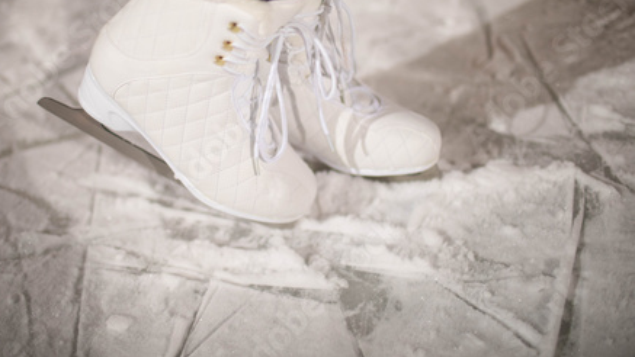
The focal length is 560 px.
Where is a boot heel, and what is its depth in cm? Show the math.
Position in the image: (102, 105)
Edge pixels: (82, 83), (127, 131)
Apparent span = √((127 - 82)² + (131 - 83)²) = 66 px
Actual span ≈ 6.7 cm
Depth = focal length · actual span / apparent span = 560 · 6.7 / 66 = 56.8 cm
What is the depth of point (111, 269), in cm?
56.2
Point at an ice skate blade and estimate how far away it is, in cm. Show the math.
Position in the image: (105, 135)
Edge pixels: (39, 99), (173, 176)
Apparent span = √((173 - 39)² + (176 - 99)²) = 155 px
Actual span ≈ 16.8 cm
Depth = focal length · actual span / apparent span = 560 · 16.8 / 155 = 60.7 cm
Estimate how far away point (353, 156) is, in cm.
62.1
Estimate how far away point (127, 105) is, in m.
0.541
